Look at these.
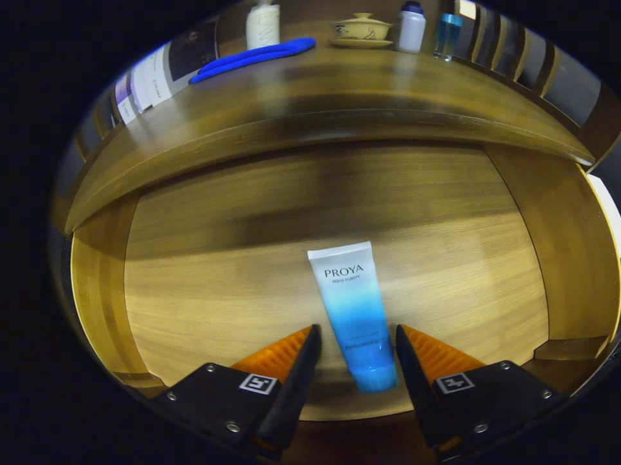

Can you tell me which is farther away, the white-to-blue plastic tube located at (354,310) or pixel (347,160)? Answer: Pixel (347,160)
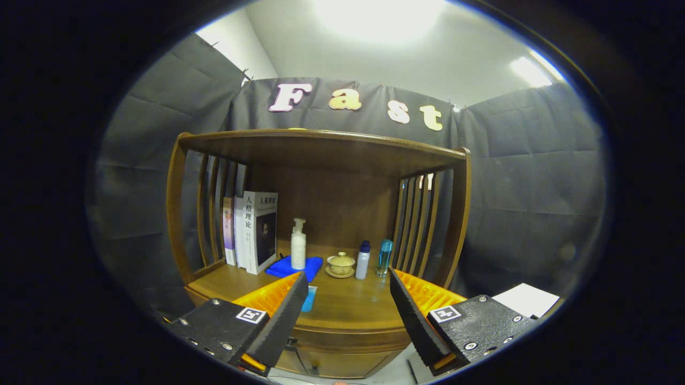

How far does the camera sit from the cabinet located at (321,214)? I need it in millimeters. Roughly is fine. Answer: ~573 millimeters
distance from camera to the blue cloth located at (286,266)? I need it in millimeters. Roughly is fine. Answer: ~464 millimeters
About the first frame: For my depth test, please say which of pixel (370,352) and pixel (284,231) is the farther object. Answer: Pixel (284,231)
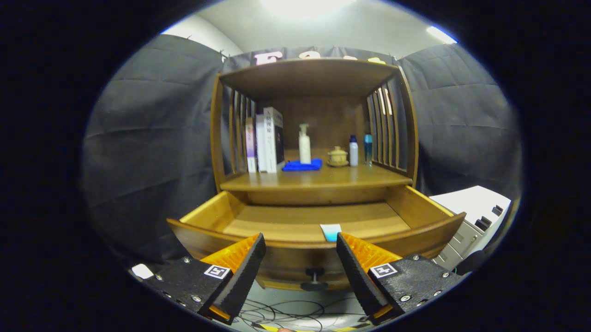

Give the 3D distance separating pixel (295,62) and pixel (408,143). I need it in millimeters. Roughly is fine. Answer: ~394 millimeters
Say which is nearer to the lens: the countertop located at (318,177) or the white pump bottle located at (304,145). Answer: The countertop
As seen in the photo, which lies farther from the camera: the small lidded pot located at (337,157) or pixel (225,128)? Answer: Pixel (225,128)
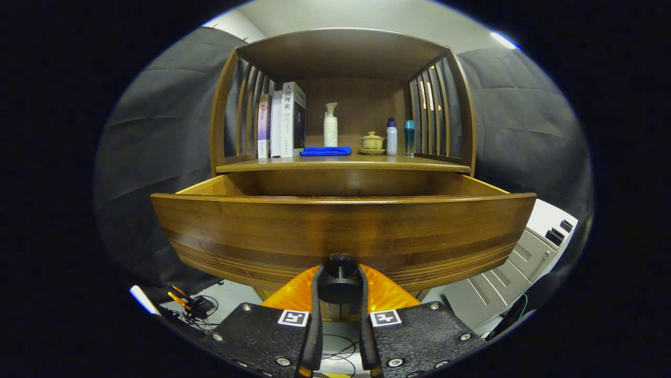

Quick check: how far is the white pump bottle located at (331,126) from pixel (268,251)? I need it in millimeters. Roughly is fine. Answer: ~464 millimeters
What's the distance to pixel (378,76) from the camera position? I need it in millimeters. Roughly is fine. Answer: ~490 millimeters
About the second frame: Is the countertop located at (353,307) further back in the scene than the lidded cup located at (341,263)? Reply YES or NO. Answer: NO
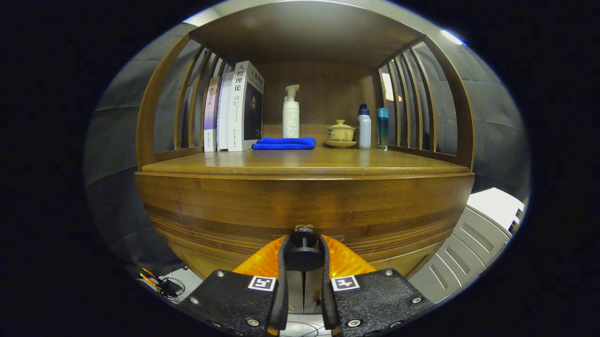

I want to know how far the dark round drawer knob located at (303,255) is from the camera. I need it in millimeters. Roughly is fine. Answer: ~108 millimeters
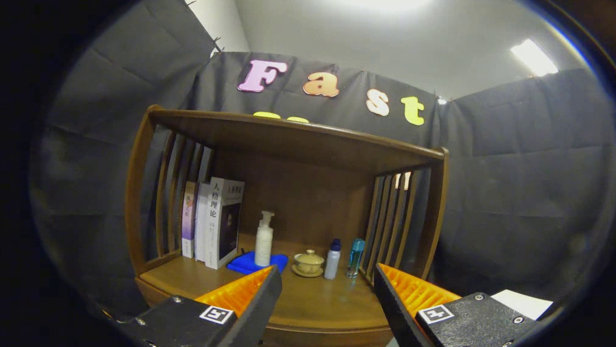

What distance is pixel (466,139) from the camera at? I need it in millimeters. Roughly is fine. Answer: ~911 millimeters
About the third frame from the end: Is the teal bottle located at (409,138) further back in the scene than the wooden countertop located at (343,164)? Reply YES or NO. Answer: YES
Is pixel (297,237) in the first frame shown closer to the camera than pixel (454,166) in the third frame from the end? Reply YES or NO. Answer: YES
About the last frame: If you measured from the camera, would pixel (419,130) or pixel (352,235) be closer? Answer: Pixel (352,235)
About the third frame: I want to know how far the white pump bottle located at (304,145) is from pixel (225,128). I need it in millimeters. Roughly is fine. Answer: ~674 millimeters
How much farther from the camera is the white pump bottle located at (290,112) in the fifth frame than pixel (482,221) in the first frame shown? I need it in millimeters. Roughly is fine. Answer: 200 millimeters
